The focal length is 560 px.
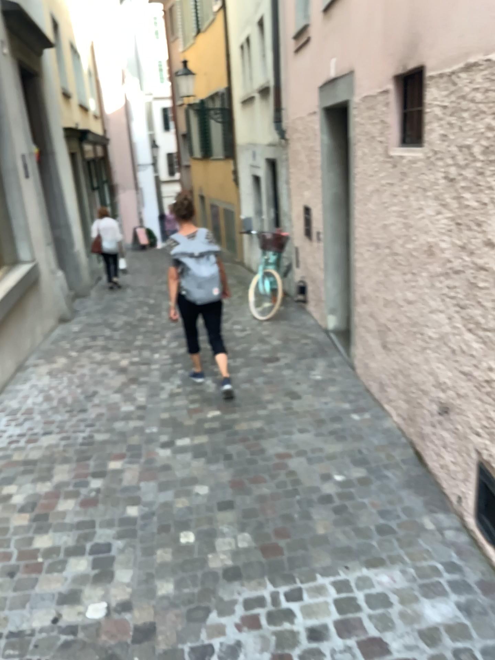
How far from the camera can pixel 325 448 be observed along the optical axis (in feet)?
10.8

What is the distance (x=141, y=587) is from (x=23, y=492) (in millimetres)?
1098

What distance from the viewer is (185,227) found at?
4.20m

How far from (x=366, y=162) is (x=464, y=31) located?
1.41 metres

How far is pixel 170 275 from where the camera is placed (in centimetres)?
419

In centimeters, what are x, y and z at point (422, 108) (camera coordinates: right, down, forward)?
(78, -95, 248)

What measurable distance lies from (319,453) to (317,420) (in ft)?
1.61

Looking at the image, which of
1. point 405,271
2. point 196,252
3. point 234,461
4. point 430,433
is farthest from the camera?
point 196,252

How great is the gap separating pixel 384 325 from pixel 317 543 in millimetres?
1482

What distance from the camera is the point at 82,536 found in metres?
2.61

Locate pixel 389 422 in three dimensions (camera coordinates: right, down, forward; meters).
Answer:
(0.89, 0.62, 3.48)

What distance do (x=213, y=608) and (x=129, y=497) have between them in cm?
98

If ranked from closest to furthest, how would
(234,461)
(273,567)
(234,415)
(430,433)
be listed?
(273,567)
(430,433)
(234,461)
(234,415)

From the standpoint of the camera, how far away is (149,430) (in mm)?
3779

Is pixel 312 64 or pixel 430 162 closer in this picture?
pixel 430 162

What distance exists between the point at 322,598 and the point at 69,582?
3.38ft

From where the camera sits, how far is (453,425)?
2439mm

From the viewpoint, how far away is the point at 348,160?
4.11 meters

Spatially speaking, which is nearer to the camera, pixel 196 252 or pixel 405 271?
pixel 405 271

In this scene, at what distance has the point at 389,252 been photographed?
320 centimetres

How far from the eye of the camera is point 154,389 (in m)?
4.59

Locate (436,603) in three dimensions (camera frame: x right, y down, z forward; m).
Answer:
(0.69, 1.02, 2.03)

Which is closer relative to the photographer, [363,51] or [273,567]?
[273,567]
